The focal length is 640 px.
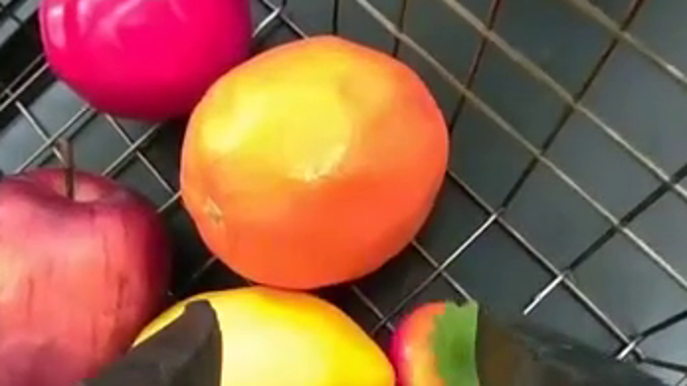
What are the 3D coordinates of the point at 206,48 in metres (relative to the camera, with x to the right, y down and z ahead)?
(-0.044, -0.046, 0.205)

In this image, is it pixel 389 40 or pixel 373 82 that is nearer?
pixel 373 82

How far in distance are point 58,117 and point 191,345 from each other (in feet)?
0.67

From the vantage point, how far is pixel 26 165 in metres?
0.25

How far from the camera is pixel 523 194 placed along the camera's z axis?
22.0cm

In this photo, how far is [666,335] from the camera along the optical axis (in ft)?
0.66

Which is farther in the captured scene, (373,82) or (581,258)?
(581,258)

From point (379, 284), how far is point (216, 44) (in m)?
0.10

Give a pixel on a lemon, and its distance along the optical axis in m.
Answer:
[284,379], 0.163 m

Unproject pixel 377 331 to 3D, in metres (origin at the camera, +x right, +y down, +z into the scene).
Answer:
(0.011, 0.046, 0.214)

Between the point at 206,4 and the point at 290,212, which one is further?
the point at 206,4

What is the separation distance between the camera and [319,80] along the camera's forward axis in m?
0.17

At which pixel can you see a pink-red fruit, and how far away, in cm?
(145, 10), 19.3 cm

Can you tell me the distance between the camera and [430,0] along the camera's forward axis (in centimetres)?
24.4

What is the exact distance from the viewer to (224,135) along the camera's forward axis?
0.17 meters

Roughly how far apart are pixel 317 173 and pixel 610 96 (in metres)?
0.12

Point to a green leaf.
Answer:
(460, 357)

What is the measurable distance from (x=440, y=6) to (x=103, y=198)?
0.459 ft

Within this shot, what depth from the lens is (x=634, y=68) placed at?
0.23 meters

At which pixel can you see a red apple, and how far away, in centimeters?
(54, 286), 16.8 centimeters

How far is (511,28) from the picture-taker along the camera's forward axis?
9.30 inches
